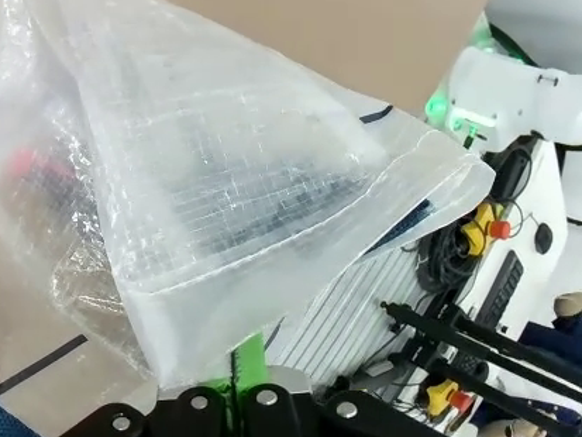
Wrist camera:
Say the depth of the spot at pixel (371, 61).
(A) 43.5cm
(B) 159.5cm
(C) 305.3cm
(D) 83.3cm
A

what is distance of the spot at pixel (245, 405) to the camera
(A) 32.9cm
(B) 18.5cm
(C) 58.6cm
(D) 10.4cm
D

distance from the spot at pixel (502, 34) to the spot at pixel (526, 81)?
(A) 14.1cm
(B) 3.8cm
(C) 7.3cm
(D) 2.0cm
A

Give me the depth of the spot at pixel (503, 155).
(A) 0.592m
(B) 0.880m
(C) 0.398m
B

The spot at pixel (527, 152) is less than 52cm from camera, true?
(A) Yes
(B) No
B

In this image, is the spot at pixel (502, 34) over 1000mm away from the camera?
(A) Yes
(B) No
B

